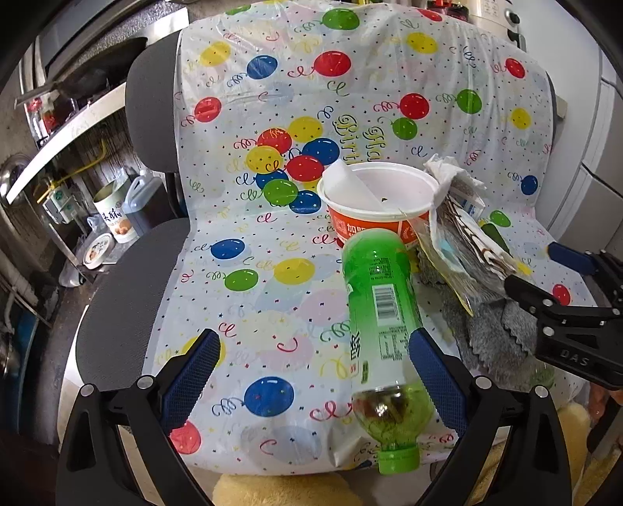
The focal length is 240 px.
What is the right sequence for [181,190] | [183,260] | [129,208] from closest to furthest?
[183,260] → [181,190] → [129,208]

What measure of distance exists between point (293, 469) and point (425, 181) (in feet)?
1.111

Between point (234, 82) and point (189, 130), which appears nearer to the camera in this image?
point (234, 82)

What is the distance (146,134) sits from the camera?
0.285m

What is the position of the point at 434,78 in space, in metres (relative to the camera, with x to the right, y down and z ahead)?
(0.174, -0.273, 0.235)

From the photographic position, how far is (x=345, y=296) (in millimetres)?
246

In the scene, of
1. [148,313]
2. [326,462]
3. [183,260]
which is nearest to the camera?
[326,462]

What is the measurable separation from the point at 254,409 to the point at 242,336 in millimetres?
76

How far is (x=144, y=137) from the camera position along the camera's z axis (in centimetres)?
28.8

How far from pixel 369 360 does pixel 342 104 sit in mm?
301

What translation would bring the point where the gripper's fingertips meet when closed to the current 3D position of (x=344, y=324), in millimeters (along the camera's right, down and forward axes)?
(29, 21, 93)

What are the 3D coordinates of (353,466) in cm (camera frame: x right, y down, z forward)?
(3.5, 17.7, 15.5)

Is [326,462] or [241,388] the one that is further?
[241,388]

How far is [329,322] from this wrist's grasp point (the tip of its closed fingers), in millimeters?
101

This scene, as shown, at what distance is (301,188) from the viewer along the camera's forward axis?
1.147 ft

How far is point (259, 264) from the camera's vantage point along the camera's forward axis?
29.7 cm

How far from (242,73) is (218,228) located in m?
0.242

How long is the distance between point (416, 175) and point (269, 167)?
0.208 metres

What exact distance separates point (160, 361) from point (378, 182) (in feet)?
1.194

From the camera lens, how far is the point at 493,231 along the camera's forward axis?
0.816ft

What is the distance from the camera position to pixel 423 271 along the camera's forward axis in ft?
0.815

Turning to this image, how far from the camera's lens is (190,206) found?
34.6 cm

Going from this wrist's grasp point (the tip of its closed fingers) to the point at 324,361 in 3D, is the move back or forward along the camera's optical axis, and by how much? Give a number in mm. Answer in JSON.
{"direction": "forward", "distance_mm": 72}

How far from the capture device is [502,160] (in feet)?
0.974

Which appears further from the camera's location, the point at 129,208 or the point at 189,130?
the point at 129,208

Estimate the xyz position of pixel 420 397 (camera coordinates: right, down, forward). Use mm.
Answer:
(69, 85, 128)

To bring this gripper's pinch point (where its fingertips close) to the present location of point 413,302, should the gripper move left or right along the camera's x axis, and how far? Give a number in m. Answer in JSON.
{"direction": "right", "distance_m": 0.079}
